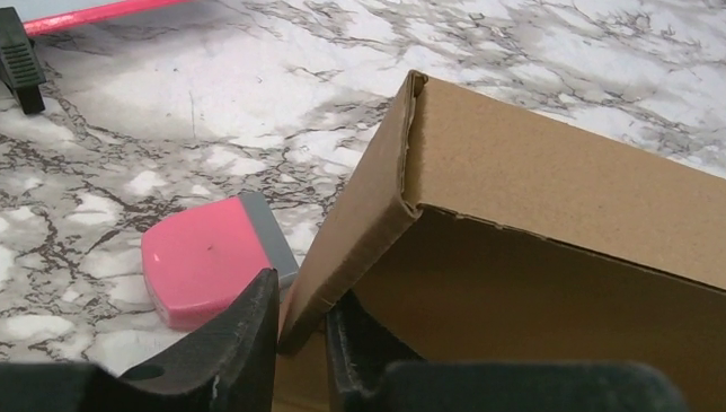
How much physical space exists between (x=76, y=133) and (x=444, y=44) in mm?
242

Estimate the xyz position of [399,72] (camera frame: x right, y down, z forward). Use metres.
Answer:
(0.022, -0.083, 0.309)

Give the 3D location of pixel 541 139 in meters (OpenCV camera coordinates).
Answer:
(0.038, -0.014, 0.108)

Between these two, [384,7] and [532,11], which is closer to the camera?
[384,7]

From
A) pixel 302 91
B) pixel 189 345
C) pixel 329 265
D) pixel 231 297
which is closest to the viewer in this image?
pixel 189 345

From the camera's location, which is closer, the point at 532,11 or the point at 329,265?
the point at 329,265

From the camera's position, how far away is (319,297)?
109mm

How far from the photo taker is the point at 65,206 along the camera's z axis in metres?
0.18

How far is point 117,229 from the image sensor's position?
188 millimetres

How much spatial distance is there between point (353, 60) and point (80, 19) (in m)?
0.15

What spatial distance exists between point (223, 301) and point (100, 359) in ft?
0.15

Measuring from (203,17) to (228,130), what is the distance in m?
0.09

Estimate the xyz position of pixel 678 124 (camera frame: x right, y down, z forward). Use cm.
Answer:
(23.8, -6.1, 38.9)

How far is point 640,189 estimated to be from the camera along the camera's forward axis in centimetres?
11.4

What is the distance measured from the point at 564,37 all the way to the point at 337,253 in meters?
0.37

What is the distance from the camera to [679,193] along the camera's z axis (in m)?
0.12

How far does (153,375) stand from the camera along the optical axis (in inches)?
2.70

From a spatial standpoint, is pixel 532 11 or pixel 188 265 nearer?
pixel 188 265

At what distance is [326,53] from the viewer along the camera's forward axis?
0.29 meters

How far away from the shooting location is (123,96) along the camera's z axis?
0.738 ft

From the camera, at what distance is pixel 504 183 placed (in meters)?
0.10

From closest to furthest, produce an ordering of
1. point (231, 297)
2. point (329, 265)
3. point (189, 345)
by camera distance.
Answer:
point (189, 345)
point (329, 265)
point (231, 297)

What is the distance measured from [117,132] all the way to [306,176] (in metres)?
0.09
